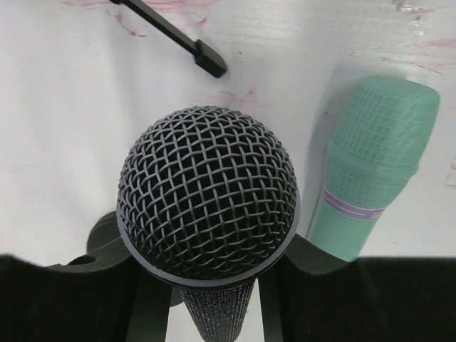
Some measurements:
If paper is unrolled rightward across the image from beyond both, which of the mic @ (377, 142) or the black glitter microphone vanishes under it second?

the mic

Taking error as where the robot ended minus where it should be, in image x increasing rightward: if it should be at the black glitter microphone but ended at the mic, is the error negative or positive?

positive

To make the mic as far from the camera as the black glitter microphone, which way would the mic need to move, toward the camera or away from the camera?

toward the camera

